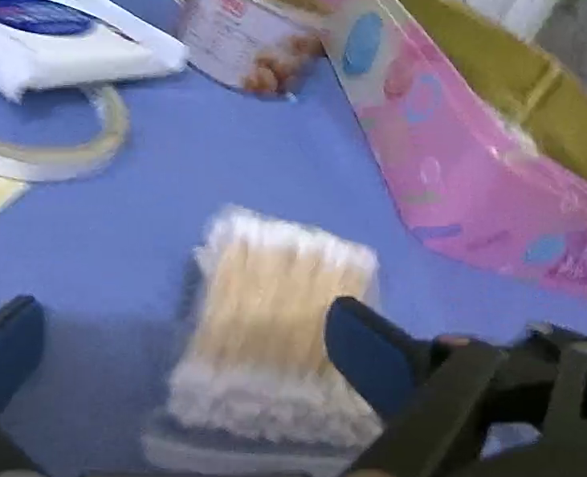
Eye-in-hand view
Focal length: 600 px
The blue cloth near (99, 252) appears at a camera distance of 17.8 cm.
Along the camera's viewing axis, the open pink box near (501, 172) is 27.1 cm out.
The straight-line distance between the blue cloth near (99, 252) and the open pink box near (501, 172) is 18.8 cm.
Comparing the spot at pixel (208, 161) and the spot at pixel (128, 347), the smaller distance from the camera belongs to the spot at pixel (128, 347).
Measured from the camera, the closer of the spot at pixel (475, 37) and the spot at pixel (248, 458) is the spot at pixel (248, 458).
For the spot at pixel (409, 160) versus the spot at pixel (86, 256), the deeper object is the spot at pixel (409, 160).
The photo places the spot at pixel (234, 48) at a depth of 29.4 cm.
